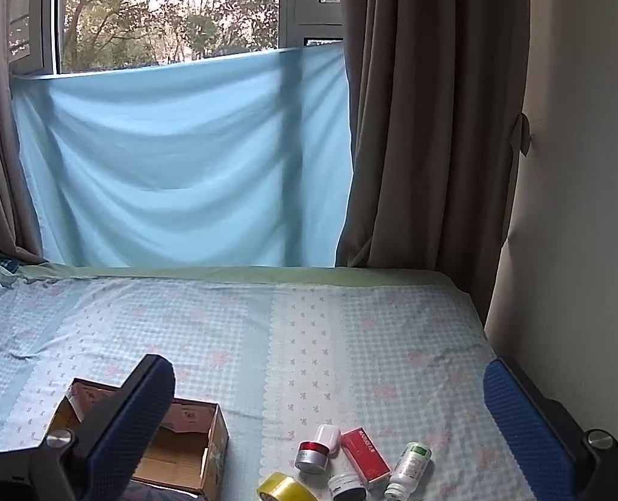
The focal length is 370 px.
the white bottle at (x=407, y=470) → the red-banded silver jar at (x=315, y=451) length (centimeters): 15.5
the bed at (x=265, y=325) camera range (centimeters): 87.6
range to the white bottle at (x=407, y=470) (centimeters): 50.3
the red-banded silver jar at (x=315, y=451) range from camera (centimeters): 55.1
